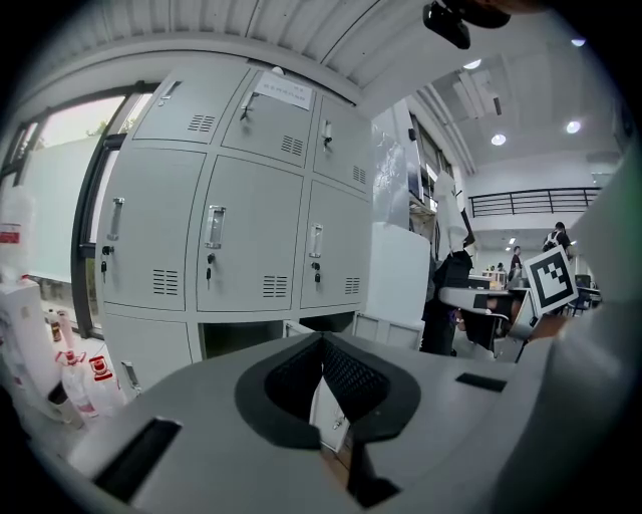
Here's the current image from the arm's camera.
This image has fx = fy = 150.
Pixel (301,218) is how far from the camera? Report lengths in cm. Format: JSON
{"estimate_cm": 45.4}
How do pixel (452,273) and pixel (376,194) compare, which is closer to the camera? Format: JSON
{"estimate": "pixel (376,194)"}
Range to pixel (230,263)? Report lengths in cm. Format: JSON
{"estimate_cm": 35.9}
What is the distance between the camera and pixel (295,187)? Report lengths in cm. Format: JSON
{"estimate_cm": 43.9}
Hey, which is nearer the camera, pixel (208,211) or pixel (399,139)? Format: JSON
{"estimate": "pixel (208,211)"}
